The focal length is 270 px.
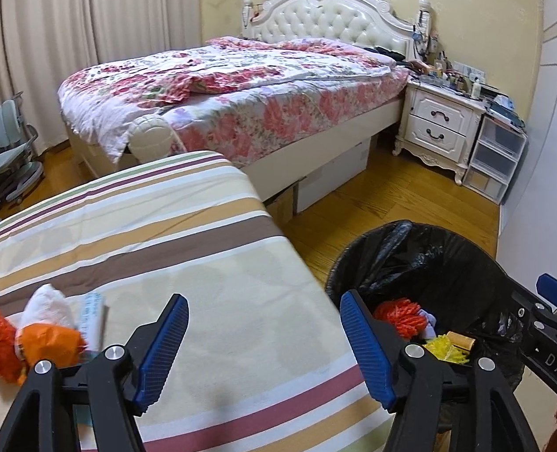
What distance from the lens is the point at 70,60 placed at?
5.228 ft

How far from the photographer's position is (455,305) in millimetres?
328

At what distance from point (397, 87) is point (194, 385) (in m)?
1.688

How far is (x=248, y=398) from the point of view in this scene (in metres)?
0.128

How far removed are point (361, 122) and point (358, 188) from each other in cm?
37.4

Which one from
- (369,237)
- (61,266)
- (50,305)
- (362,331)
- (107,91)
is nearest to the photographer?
(362,331)

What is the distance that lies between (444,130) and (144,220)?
176.0 centimetres

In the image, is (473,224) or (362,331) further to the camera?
(473,224)

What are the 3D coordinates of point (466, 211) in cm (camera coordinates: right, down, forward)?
(109.9, -8.6, 130.4)

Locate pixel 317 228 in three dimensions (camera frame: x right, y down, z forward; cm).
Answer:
(17.0, 1.1, 118.5)

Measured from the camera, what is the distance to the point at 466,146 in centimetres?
134.9

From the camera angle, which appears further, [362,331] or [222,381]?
[222,381]

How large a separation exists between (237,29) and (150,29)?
987mm

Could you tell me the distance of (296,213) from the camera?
122.9 cm

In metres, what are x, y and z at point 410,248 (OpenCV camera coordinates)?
(0.183, 0.030, 0.342)

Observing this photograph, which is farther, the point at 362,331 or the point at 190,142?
the point at 190,142

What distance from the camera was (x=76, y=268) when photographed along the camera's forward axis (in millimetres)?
187

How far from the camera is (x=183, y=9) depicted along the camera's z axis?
2.166 metres

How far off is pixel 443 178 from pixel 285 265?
179.9cm

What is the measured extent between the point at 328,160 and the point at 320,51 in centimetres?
96.0

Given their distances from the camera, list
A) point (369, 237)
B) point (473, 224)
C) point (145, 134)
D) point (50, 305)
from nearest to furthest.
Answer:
1. point (50, 305)
2. point (369, 237)
3. point (145, 134)
4. point (473, 224)

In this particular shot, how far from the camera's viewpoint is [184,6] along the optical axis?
214.4cm

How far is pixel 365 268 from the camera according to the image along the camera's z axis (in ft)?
1.073
